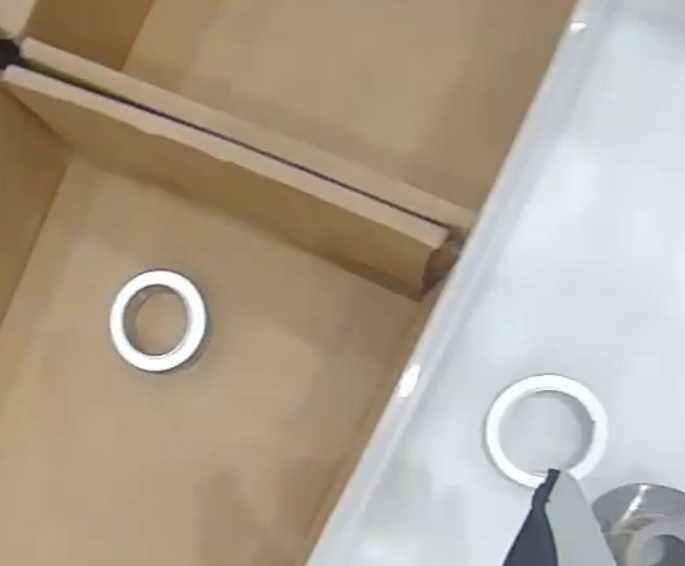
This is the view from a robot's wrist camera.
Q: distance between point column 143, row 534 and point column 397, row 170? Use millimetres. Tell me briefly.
Estimated: 218mm.
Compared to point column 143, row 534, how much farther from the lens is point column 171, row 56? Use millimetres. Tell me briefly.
That's about 61mm.
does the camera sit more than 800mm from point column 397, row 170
no
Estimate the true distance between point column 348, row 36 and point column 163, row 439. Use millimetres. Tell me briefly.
~217mm
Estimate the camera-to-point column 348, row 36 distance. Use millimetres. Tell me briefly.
Approximately 335mm.
